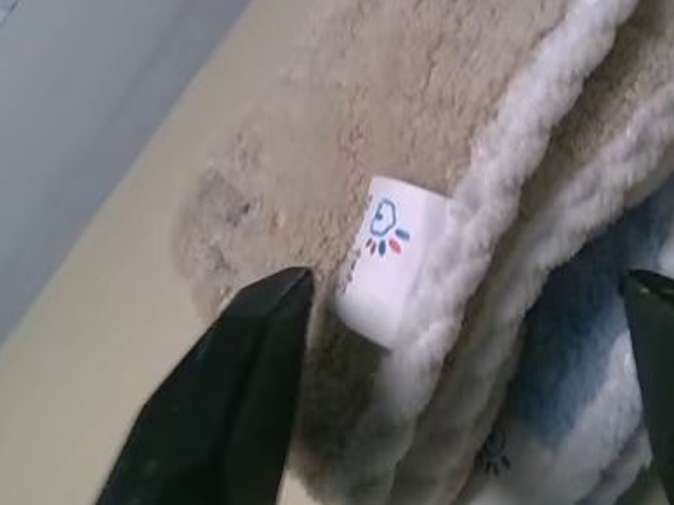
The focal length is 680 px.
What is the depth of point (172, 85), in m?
1.034
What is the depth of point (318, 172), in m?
0.139
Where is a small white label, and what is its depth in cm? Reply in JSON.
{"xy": [407, 216], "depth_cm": 11.2}
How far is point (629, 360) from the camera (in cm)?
11.6
